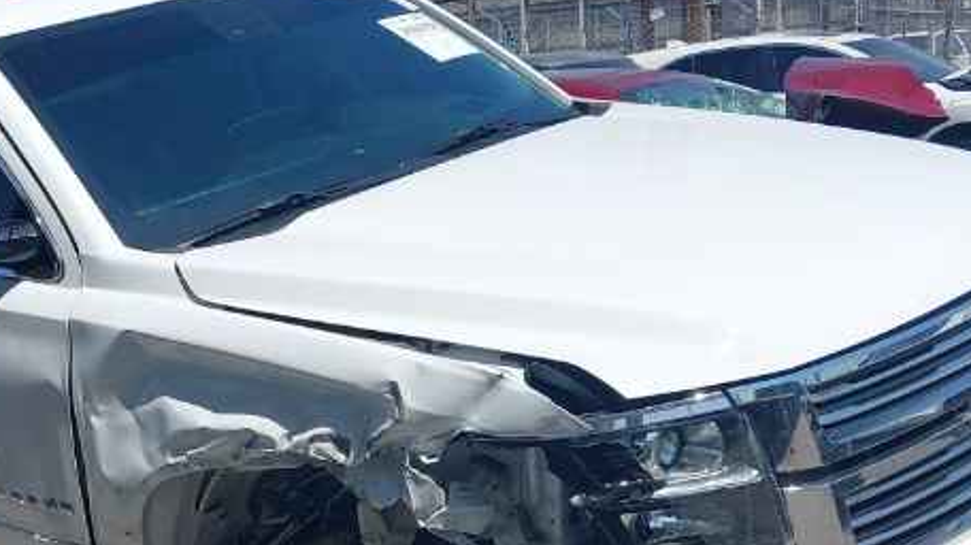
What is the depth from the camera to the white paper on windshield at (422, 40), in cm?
491.8
